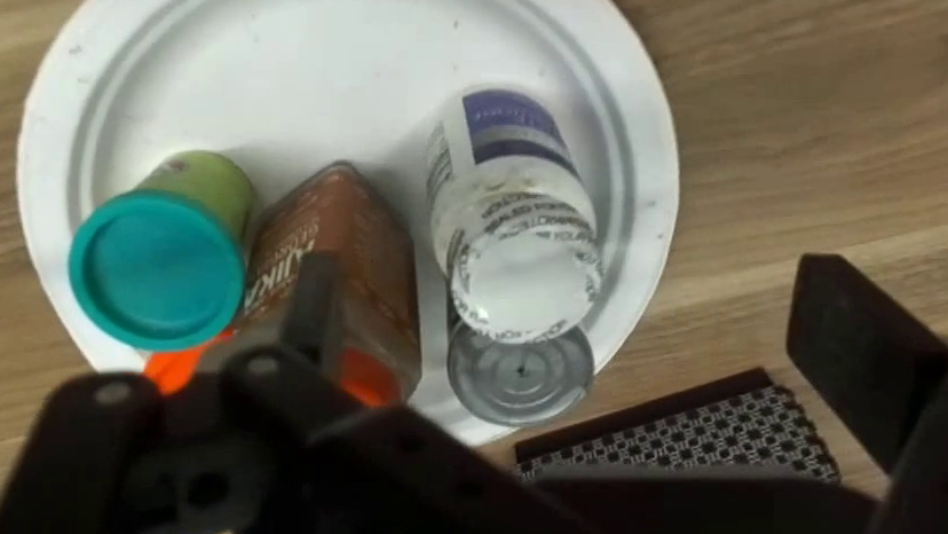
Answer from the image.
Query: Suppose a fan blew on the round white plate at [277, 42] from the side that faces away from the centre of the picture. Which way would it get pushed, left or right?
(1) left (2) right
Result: (2)
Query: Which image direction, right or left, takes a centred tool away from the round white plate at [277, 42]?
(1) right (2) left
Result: (1)
